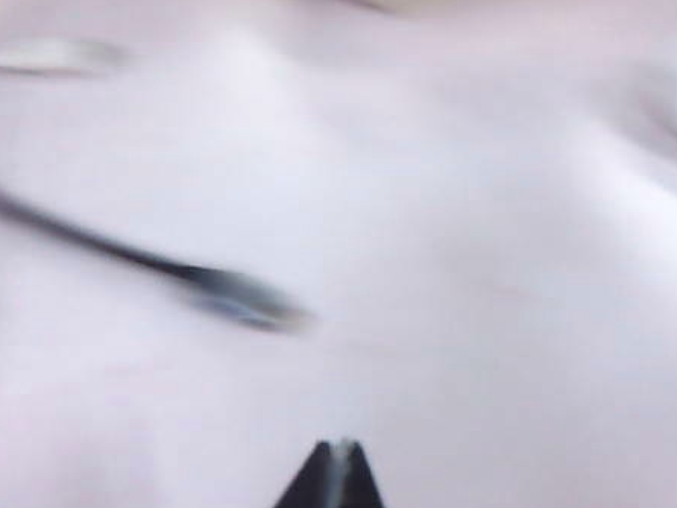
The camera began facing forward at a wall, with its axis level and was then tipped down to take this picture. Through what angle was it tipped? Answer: 53°
